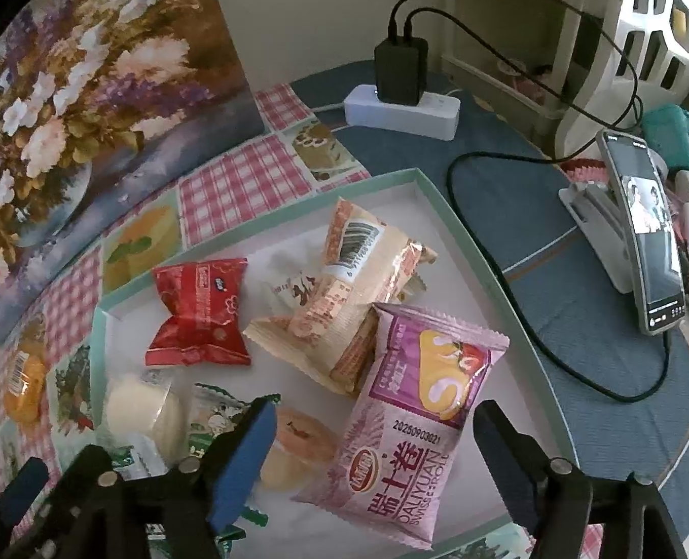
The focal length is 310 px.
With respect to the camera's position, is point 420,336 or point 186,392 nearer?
point 420,336

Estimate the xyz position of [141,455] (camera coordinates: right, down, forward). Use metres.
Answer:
(-0.105, 0.083, 0.113)

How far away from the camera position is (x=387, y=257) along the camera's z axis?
152mm

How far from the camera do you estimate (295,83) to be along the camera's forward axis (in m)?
0.380

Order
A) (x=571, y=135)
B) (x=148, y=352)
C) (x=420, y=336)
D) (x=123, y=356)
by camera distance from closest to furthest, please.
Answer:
(x=420, y=336) → (x=148, y=352) → (x=123, y=356) → (x=571, y=135)

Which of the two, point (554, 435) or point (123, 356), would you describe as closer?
point (554, 435)

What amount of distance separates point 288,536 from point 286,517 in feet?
0.043

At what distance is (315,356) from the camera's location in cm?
13.8

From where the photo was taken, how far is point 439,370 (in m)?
0.112

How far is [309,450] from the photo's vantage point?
131mm

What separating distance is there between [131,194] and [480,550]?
0.458m

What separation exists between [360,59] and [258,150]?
24.9 cm

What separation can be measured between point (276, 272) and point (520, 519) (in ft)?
0.669

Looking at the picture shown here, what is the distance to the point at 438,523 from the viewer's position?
4.98 inches

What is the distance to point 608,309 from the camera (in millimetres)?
171

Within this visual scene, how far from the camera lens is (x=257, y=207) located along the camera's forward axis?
0.851 ft

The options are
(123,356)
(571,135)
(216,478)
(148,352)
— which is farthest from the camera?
(571,135)

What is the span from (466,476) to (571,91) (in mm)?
401

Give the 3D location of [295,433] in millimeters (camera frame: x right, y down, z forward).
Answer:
(-26, 75, 139)

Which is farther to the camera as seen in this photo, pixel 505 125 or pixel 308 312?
pixel 505 125

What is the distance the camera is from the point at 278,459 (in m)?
0.127

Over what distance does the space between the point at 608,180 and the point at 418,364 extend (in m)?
0.330

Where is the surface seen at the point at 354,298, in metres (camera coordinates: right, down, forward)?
(0.004, 0.009, 0.139)
